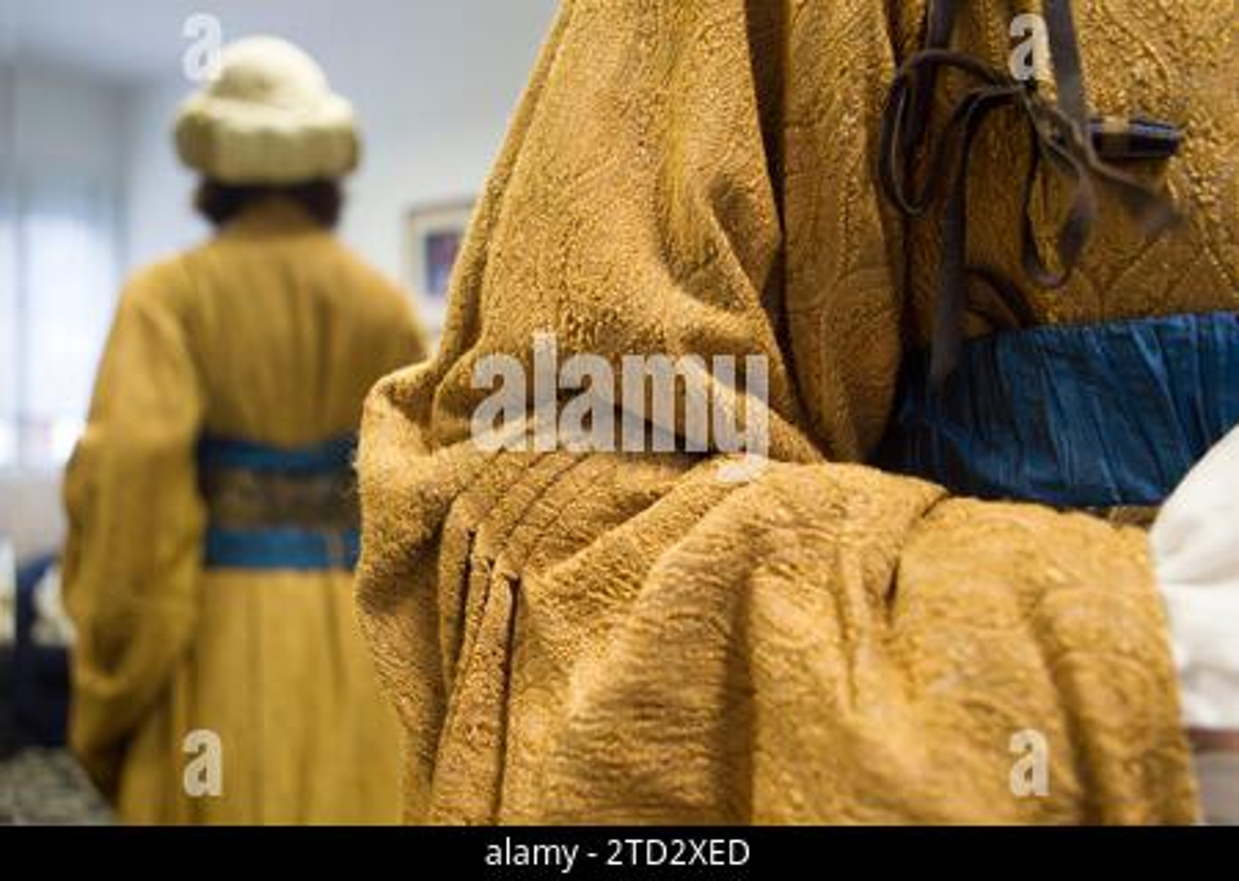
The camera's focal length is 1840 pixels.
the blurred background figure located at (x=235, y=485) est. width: 0.44 meters
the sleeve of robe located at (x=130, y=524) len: 0.82 meters
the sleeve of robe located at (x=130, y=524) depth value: 2.90 meters
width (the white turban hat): 0.24 meters
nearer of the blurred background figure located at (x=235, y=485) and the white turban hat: the white turban hat
